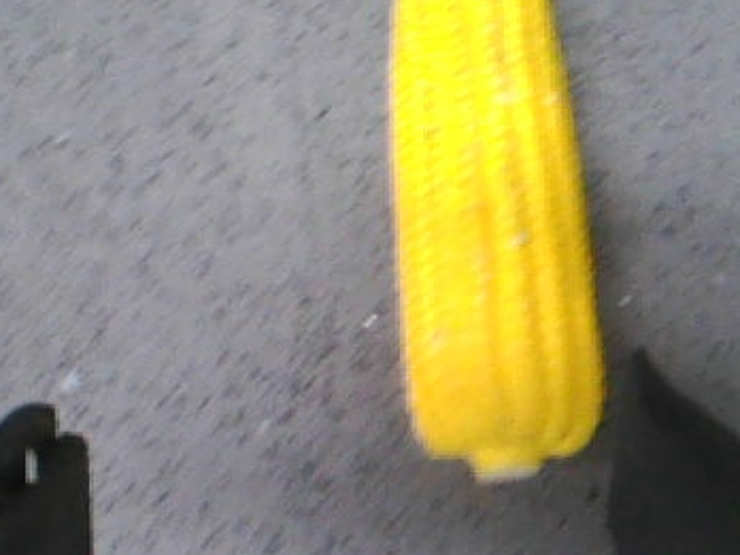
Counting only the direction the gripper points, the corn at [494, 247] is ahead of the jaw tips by 0.13 metres.
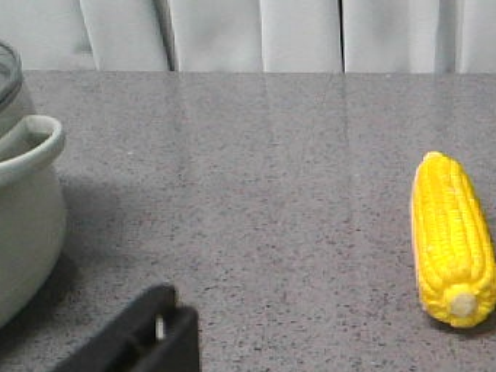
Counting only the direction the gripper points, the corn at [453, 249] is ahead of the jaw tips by 0.26 metres.
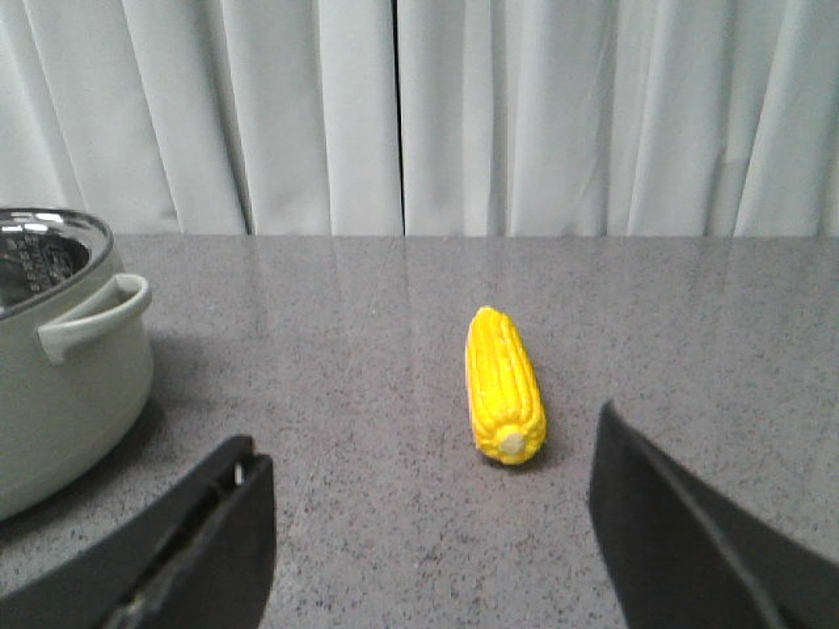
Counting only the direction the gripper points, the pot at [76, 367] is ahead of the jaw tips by 0.24 metres.
